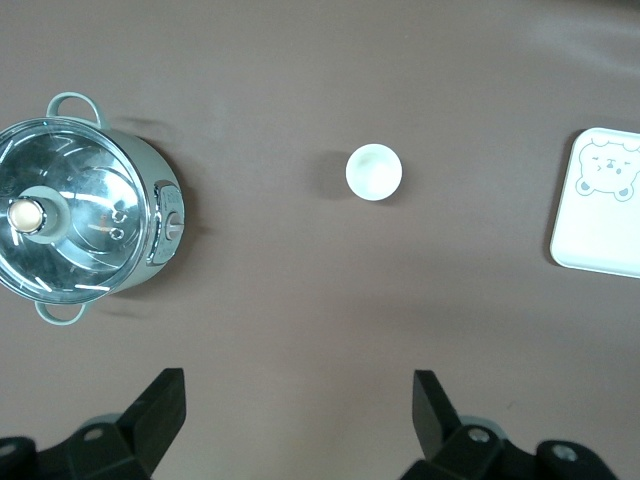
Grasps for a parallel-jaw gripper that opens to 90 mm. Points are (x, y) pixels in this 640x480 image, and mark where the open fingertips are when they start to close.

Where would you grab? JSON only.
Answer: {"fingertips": [[355, 147], [386, 200]]}

